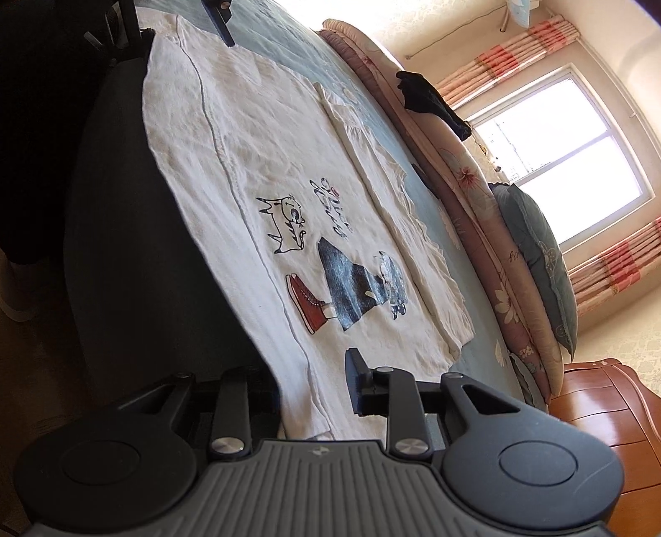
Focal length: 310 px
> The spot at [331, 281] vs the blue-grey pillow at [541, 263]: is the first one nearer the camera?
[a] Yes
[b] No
[a]
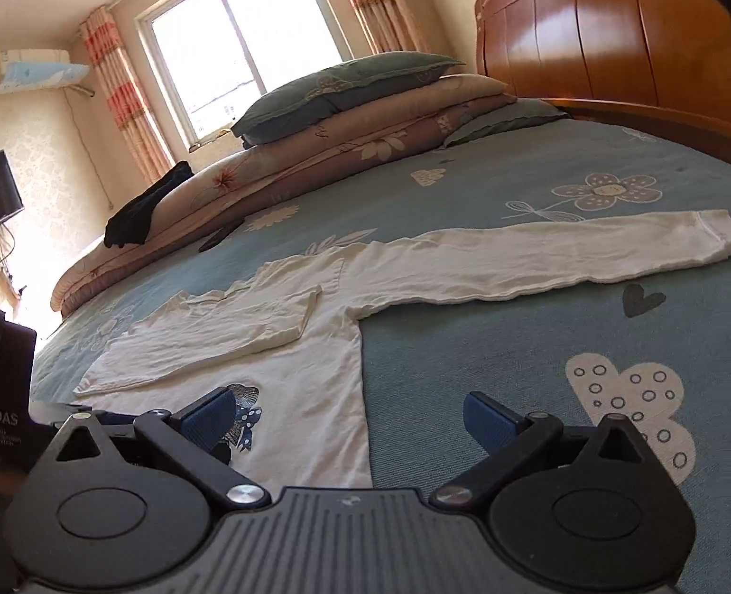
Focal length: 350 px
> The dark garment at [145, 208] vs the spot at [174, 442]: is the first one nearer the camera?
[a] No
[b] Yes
[a]
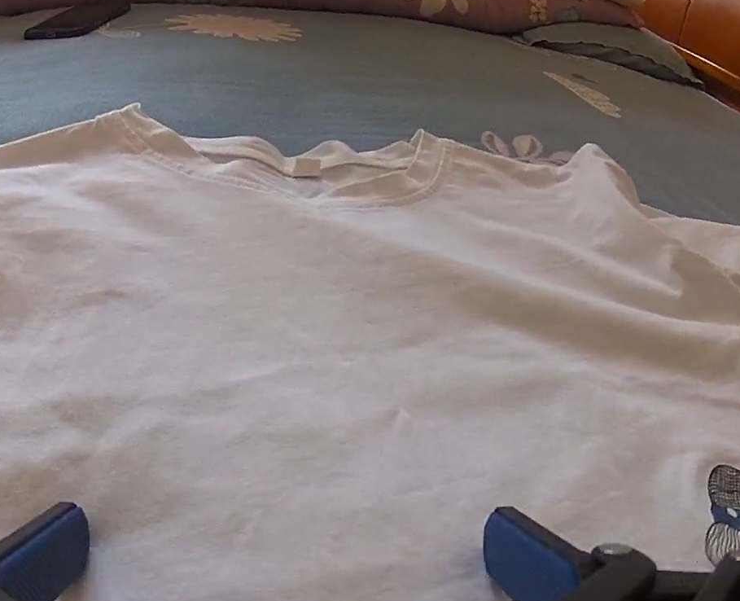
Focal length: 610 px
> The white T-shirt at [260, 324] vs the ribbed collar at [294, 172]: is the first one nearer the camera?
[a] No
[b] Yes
[b]
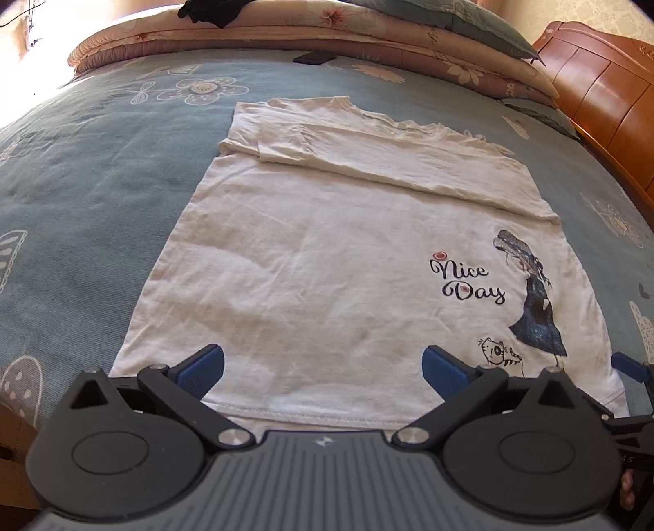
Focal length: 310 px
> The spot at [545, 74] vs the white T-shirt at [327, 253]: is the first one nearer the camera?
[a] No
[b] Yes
[a]
